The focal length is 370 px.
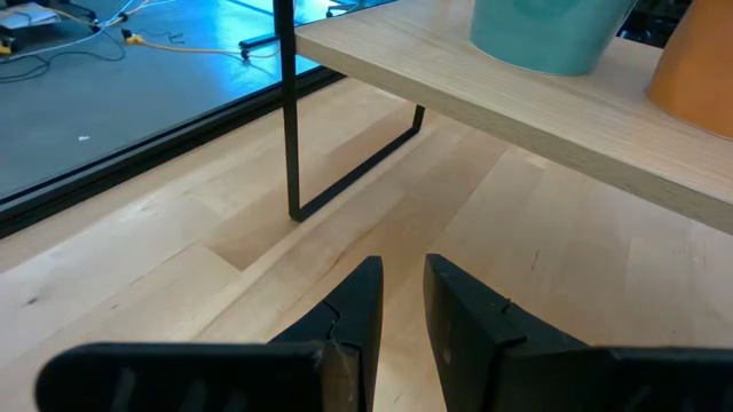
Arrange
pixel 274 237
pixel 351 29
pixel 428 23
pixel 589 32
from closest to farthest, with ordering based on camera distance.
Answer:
pixel 589 32, pixel 351 29, pixel 428 23, pixel 274 237

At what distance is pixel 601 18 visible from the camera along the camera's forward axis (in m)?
0.181

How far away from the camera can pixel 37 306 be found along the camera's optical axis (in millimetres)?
221

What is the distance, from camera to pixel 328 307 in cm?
7.1

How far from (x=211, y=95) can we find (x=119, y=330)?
2.124 meters

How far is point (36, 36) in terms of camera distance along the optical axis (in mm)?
2327

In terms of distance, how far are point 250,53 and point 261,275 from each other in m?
2.690

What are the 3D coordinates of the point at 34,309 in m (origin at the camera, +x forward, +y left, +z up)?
(0.219, 0.200, -0.060)

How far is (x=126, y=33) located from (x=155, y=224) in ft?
9.754

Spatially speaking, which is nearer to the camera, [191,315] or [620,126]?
[620,126]

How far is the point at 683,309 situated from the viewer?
0.916ft

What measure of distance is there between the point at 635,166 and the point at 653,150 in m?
0.019

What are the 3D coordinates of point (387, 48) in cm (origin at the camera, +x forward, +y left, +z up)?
(20.2, -1.0, 8.8)

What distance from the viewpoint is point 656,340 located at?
0.256 meters

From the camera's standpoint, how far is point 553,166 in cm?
40.7

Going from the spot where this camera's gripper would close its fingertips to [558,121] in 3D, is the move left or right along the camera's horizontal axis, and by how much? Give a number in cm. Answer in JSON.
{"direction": "right", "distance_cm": 7.1}

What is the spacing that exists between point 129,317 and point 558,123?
0.257 m

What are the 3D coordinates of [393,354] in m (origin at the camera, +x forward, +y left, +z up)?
(0.227, -0.014, -0.089)

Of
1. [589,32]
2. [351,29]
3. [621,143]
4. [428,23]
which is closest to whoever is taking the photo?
[621,143]

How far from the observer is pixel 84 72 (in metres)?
2.100

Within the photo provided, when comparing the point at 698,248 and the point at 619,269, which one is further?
the point at 698,248

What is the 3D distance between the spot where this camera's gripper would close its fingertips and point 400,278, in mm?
164

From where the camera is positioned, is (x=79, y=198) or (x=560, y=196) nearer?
(x=79, y=198)

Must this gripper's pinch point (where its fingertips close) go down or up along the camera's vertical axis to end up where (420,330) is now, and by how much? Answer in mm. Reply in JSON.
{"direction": "down", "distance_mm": 60}

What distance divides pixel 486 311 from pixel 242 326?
0.637 feet

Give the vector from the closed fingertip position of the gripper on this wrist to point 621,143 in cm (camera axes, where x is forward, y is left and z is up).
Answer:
(4.2, -9.4, 4.6)

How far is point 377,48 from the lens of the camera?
0.657ft
